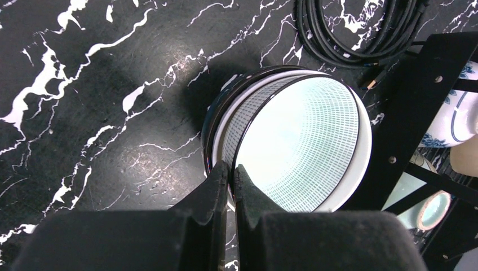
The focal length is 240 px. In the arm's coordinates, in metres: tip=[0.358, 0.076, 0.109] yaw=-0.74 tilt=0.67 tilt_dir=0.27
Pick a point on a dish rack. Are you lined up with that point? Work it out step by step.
Dish rack: pixel (448, 49)
Where the gripper would land if lowered straight down: (193, 128)
Offset right in the picture ≈ 0.262 m
Offset up in the picture ≈ 0.072 m
Picture right, in the arm's axes = (cos(yaw), sin(yaw)) = (cos(-0.74), sin(-0.74)) = (0.738, -0.674)
Picture up, in the arm's axes = (-sin(yaw), cos(yaw)) = (0.674, 0.738)
Move = offset right * picture right + offset up * picture up = 0.262 * (0.738, -0.674) + 0.072 * (0.674, 0.738) = (0.242, -0.123) m
New position = tip + move = (0.358, 0.076) + (0.242, -0.123) = (0.600, -0.047) m
Length of the move = sqrt(0.242^2 + (-0.123)^2) = 0.271 m
Lined up (within 0.02 m)? 0.271 >= 0.02, so no
